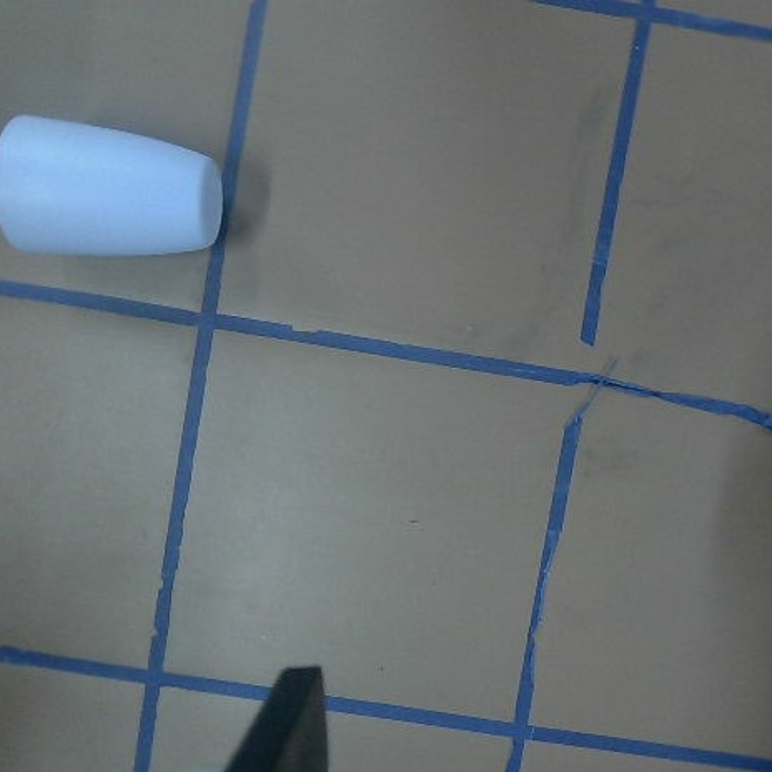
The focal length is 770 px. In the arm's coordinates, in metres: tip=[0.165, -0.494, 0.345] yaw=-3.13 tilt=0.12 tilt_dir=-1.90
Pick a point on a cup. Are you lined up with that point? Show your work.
Cup: pixel (79, 190)
Where the gripper would land: (500, 493)
Gap right in the picture ~ -0.231 m
Gap up in the picture ~ 0.183 m
Picture right, in the arm's axes = (cos(yaw), sin(yaw)) = (cos(-3.13), sin(-3.13)) = (-1.000, -0.012)
Picture up, in the arm's axes = (-sin(yaw), cos(yaw)) = (0.012, -1.000)
Move = gap right * picture right + gap up * picture up = -0.231 * (-1.000, -0.012) + 0.183 * (0.012, -1.000) = (0.233, -0.180) m
New position = tip + move = (0.165, -0.494) + (0.233, -0.180) = (0.398, -0.674) m
Distance to move = sqrt(0.233**2 + (-0.180)**2) = 0.294 m
Lined up (within 0.02 m)? 0.294 >= 0.02, so no
